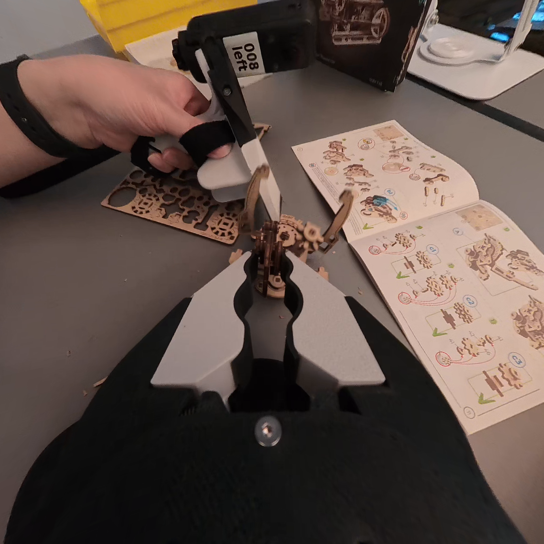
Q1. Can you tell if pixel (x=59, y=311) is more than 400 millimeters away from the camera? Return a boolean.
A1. false

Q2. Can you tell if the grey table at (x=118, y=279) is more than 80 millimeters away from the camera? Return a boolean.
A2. true

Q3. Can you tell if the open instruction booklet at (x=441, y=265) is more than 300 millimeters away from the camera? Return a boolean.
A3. false

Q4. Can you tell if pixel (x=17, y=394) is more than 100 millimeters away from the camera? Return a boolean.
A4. true

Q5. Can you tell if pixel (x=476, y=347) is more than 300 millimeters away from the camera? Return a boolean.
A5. false

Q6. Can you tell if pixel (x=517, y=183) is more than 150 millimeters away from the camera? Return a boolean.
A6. true

